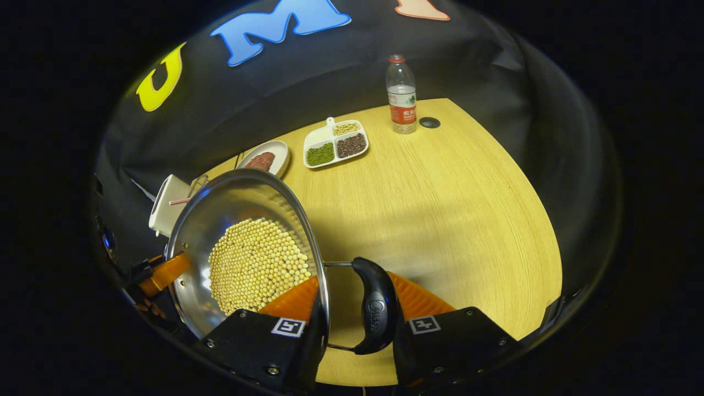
Measured from the camera, pixel (x=395, y=182) is 0.308 m away.
The distance from the camera to pixel (x=411, y=226) is 0.259 m.
Comparing how far pixel (x=413, y=268) and the wooden table at pixel (x=440, y=209) are from the camera, the nearer is pixel (x=413, y=268).
Of pixel (x=326, y=102) and pixel (x=266, y=202), the camera is farther from pixel (x=326, y=102).
Pixel (x=402, y=165) is at a depth of 0.324 m.
Looking through the camera, pixel (x=313, y=242) is about 0.107 m away.
